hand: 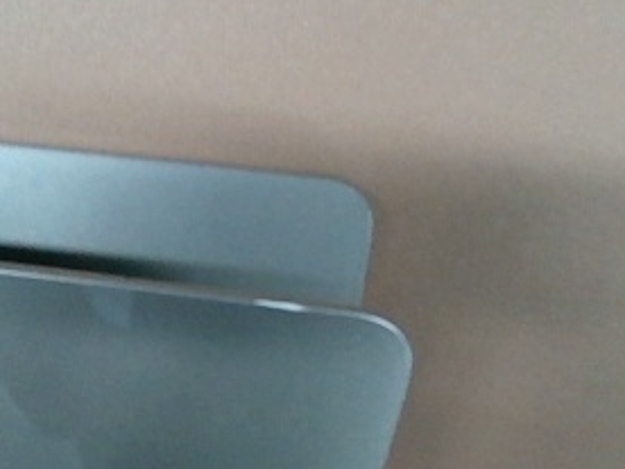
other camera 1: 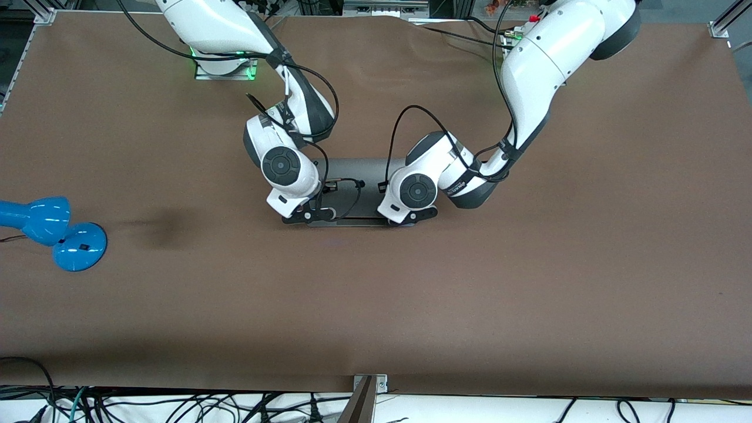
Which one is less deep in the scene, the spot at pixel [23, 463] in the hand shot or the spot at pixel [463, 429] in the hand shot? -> The spot at pixel [23, 463] in the hand shot.
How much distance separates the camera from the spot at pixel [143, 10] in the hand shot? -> ~18.1 cm.
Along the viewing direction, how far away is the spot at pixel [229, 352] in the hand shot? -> ~16.8 cm.
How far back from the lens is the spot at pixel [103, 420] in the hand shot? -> ~17.1 cm.
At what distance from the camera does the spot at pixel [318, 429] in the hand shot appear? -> ~17.5 cm.
